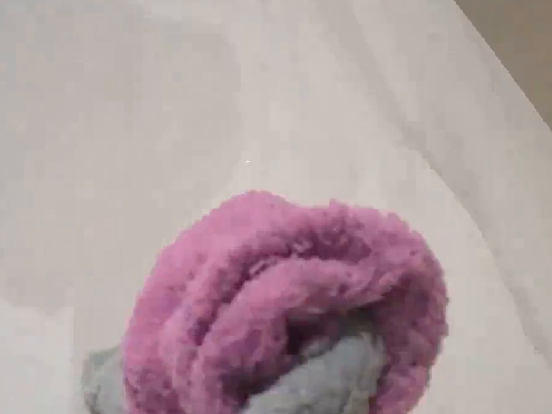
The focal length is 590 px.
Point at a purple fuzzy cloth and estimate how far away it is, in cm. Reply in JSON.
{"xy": [261, 283], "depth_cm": 9.9}
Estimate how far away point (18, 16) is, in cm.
20.7
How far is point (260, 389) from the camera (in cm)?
10.0
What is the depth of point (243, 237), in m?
0.10
